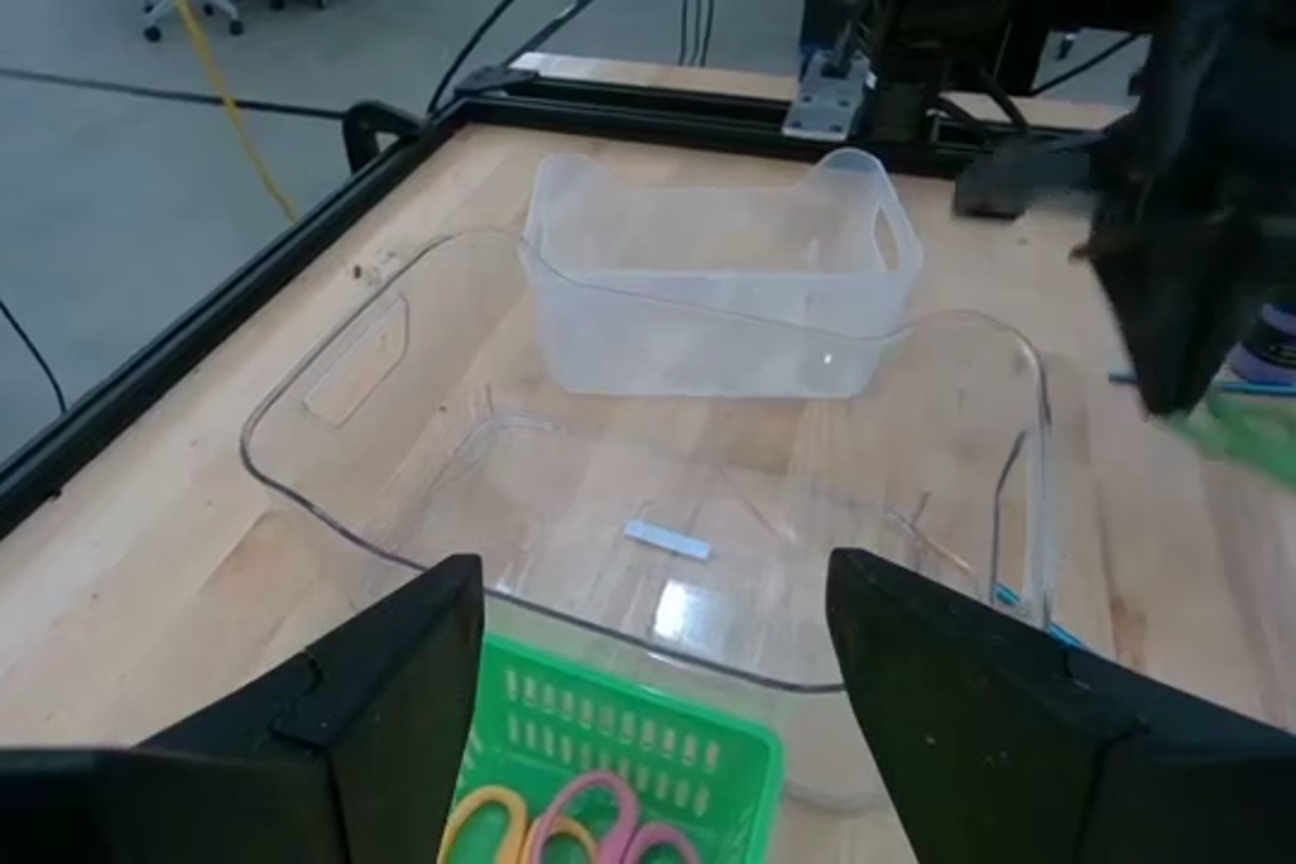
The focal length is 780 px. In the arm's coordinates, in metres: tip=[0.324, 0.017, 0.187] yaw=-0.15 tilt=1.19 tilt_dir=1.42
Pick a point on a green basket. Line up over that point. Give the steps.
Green basket: at (620, 745)
Spot straight below the gripper: below the picture
Gap right in the picture: about 0.003 m
Gap up in the picture: about 0.054 m
Picture right, in the arm's axes = (cos(yaw), sin(yaw)) = (cos(-0.15), sin(-0.15)) = (0.989, -0.149)
Picture up, in the arm's axes = (-sin(yaw), cos(yaw)) = (0.149, 0.989)
Move = gap right * picture right + gap up * picture up = 0.003 * (0.989, -0.149) + 0.054 * (0.149, 0.989) = (0.011, 0.053) m
New position = tip + move = (0.324, 0.017) + (0.011, 0.053) = (0.335, 0.070) m
Distance to move = sqrt(0.011^2 + 0.053^2) = 0.054 m
Already lined up (within 0.02 m)? 0.054 >= 0.02, so no
